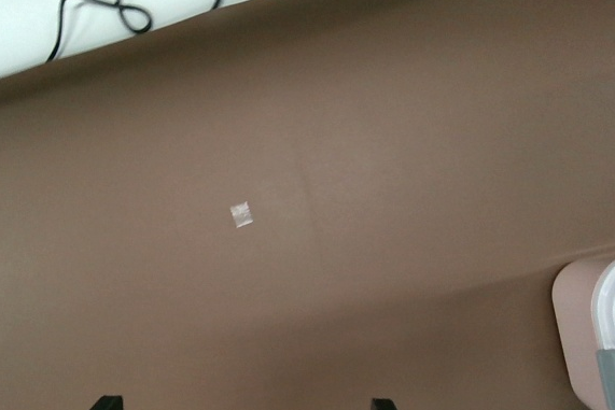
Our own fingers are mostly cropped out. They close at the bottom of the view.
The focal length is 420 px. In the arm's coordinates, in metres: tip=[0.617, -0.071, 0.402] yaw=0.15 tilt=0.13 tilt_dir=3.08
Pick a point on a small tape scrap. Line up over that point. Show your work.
Small tape scrap: at (242, 215)
Where the gripper would land: (306, 278)
Gap right in the image ≈ -0.082 m
Gap up in the image ≈ 0.084 m
Image right, in the arm's axes = (cos(yaw), sin(yaw)) = (cos(0.15), sin(0.15)) = (0.989, 0.149)
Image up, in the arm's axes = (-sin(yaw), cos(yaw)) = (-0.149, 0.989)
Move = gap right × image right + gap up × image up = -0.082 × (0.989, 0.149) + 0.084 × (-0.149, 0.989) = (-0.094, 0.071) m
Goal = tip + move = (0.617, -0.071) + (-0.094, 0.071) = (0.523, 0.000) m
Length of the move = √((-0.094)² + 0.071²) = 0.118 m
Lined up to begin with (within 0.02 m)? 0.118 ≥ 0.02, so no
